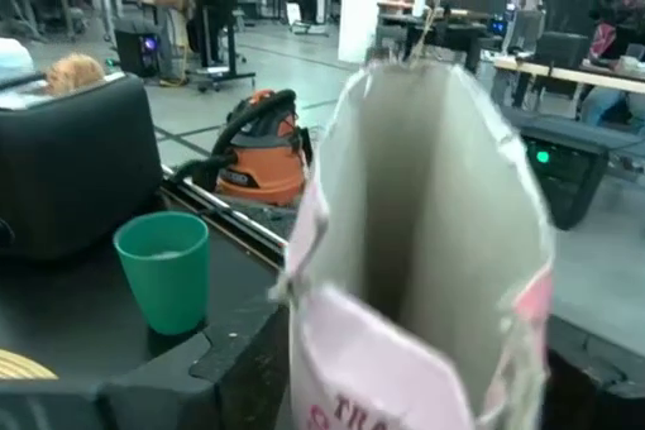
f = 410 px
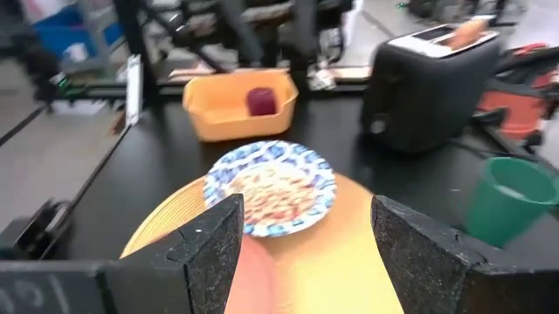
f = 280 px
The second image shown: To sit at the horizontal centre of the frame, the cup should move left.
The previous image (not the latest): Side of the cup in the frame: left.
